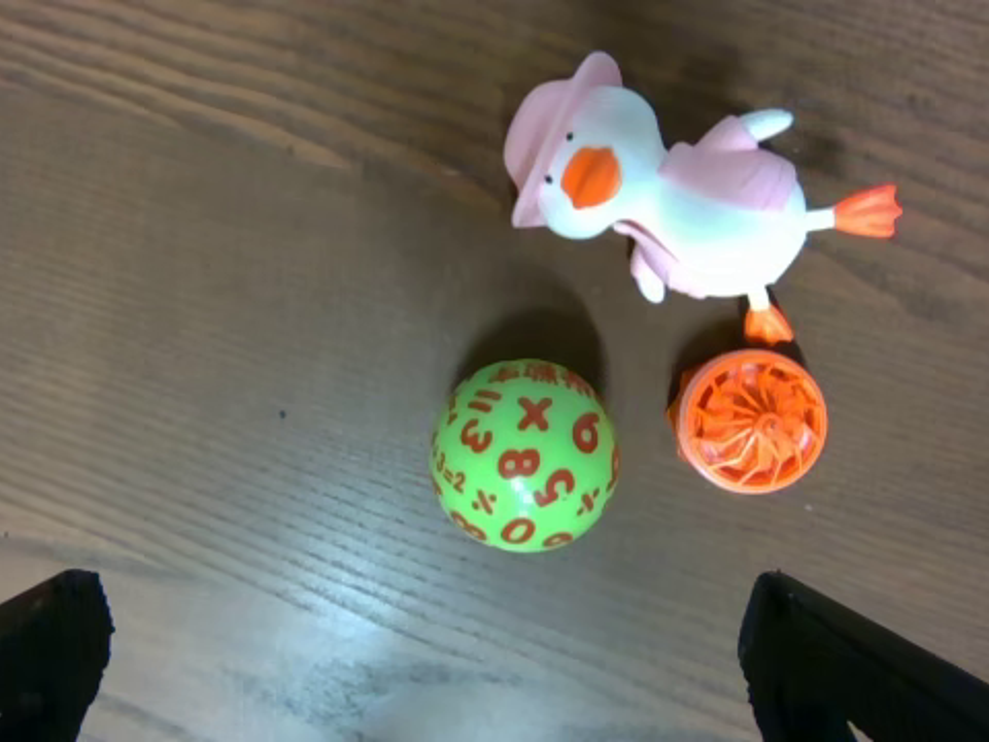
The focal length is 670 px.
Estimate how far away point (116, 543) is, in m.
0.287
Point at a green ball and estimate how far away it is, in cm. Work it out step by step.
Position in the image: (524, 446)
Opposite edges: (525, 361), (525, 551)
Size in the image = 551 - 361 = 190 px
Actual size ~ 6.2 cm
Distance from the camera = focal length * actual size / size in the image = 670 * 6.2 / 190 = 21.9 cm
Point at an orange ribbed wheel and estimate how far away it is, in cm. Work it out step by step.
Position in the image: (753, 421)
Opposite edges: (674, 422), (825, 422)
Size in the image = 825 - 674 = 151 px
Actual size ~ 5.2 cm
Distance from the camera = focal length * actual size / size in the image = 670 * 5.2 / 151 = 23.1 cm
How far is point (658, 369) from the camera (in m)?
0.265
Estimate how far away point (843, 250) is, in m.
0.257
